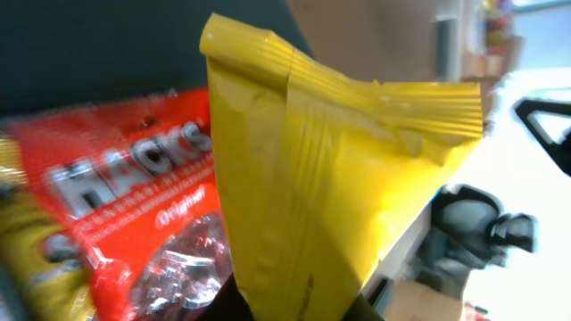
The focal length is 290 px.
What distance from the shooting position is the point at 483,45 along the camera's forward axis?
1.041 meters

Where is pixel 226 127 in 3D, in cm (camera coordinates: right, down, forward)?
(-2.1, -1.1, 9.8)

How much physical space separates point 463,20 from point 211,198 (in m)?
1.137

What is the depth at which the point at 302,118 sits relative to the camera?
9.5cm

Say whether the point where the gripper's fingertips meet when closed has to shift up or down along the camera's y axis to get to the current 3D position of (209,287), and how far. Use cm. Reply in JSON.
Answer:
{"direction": "down", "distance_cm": 4.5}

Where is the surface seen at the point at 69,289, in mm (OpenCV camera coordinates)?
(-89, 52, 116)

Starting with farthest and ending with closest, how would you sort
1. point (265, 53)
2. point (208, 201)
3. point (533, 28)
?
point (533, 28)
point (208, 201)
point (265, 53)

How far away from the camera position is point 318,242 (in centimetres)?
7.6

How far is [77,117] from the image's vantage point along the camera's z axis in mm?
117

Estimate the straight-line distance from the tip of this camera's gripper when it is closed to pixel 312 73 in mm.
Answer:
69

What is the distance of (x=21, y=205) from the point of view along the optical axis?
0.105m

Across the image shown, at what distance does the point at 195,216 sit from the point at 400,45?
21.97 inches

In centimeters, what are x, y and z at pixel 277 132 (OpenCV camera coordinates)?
(-0.3, -0.9, 9.2)

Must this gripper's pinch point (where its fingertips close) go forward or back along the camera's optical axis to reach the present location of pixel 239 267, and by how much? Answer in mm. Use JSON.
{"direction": "back", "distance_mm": 19}

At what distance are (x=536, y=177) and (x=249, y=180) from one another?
342.2cm

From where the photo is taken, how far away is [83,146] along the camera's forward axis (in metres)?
0.120

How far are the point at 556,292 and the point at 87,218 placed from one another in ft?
11.478

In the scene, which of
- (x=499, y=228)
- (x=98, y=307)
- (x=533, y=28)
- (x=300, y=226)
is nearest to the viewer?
(x=300, y=226)

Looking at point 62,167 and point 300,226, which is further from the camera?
point 62,167

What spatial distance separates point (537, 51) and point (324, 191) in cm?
257.6

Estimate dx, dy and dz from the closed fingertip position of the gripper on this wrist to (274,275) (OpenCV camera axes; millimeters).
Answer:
(-2, -5, -22)

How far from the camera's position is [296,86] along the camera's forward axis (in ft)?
0.341

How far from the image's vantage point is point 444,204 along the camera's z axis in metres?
1.753

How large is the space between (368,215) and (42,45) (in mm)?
127

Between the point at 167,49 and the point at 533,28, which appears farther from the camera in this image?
the point at 533,28

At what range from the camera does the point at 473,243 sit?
164.8 centimetres

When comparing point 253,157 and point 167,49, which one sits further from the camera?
point 167,49
